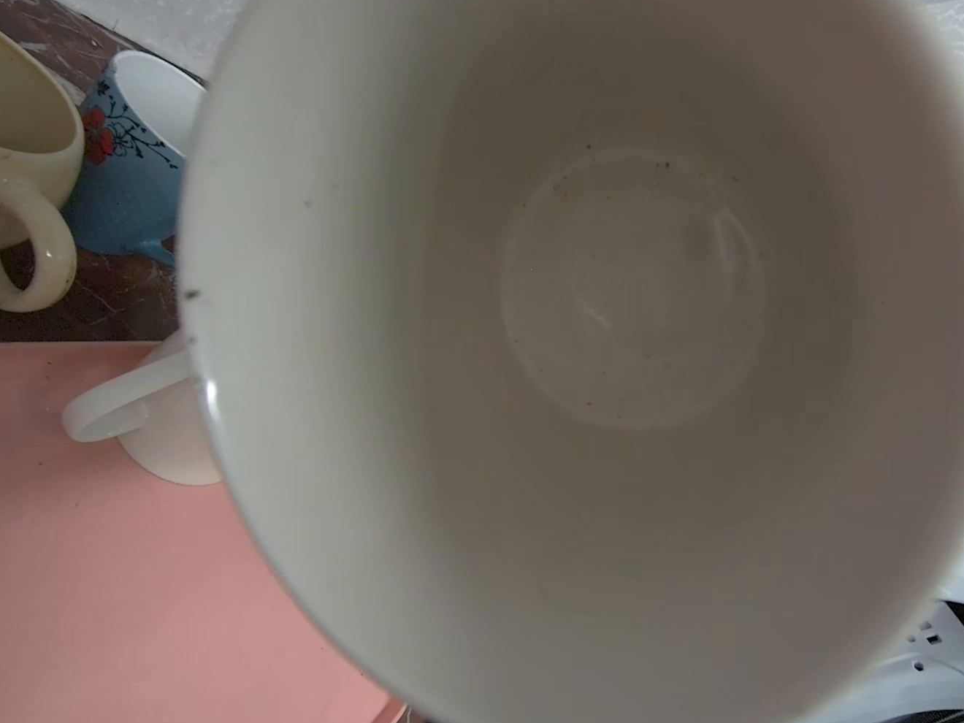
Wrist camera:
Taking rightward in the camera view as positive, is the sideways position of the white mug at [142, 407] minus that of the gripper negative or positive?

negative

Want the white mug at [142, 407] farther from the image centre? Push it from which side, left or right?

right

